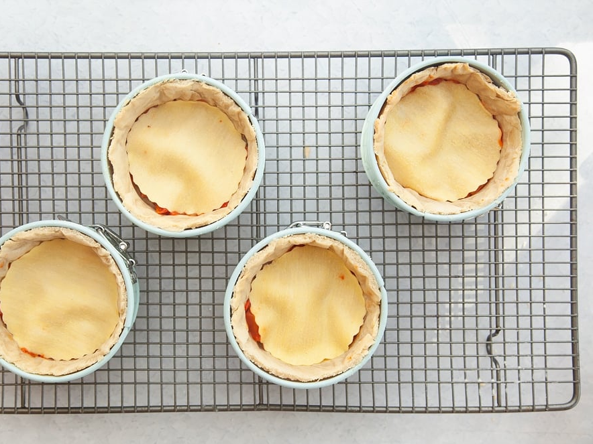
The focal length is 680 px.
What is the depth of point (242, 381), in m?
0.493
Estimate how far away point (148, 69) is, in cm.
50.5
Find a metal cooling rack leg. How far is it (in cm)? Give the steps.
Pixel: (21, 175)
Endpoints: (19, 57), (24, 408)
Size in the image = sqrt((24 - 19)**2 + (408 - 57)**2) = 351 px
Physical size ~ 24.8 cm
Distance from the camera = focal length * physical size / size in the image = 680 * 24.8 / 351 = 48.0 cm
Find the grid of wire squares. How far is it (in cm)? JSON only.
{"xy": [312, 170], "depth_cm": 49.4}
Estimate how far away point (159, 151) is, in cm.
45.0
